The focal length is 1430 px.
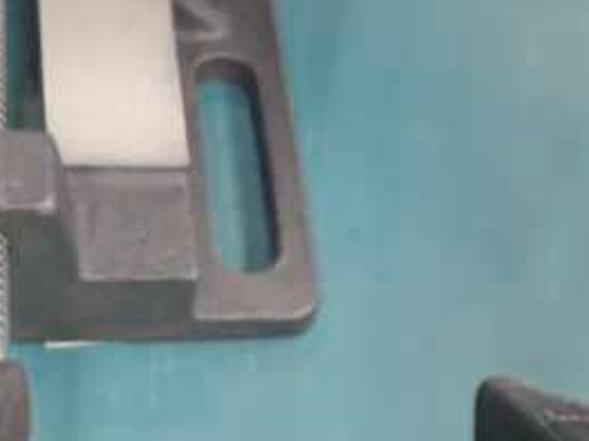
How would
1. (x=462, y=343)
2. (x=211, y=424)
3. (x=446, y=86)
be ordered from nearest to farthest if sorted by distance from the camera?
(x=211, y=424) < (x=462, y=343) < (x=446, y=86)

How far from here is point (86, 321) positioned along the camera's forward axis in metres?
0.324

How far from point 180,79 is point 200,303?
0.069 m

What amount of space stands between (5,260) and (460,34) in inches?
6.73

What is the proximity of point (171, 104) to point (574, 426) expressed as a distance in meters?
0.219

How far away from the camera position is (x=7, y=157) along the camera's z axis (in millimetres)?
295

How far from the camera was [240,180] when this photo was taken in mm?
368

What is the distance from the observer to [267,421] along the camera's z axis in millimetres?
329

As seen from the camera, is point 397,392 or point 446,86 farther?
point 446,86

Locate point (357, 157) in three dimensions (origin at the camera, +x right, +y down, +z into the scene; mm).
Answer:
(17, -16, 379)

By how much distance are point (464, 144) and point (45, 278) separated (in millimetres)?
132

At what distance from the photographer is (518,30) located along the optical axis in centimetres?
41.8

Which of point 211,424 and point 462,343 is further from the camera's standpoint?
point 462,343

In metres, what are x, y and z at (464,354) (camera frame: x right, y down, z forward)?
(0.042, 0.033, 0.350)

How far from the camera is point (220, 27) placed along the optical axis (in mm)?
385

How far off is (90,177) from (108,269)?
24 mm

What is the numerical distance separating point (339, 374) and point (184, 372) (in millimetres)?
37

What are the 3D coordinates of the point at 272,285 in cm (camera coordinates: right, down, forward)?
(-0.5, 1.5, 34.0)

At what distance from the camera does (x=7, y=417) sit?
0.501 ft

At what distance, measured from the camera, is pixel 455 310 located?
1.171 ft

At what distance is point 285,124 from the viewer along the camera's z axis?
0.372 m

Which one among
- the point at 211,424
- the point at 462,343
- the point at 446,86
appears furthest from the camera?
the point at 446,86
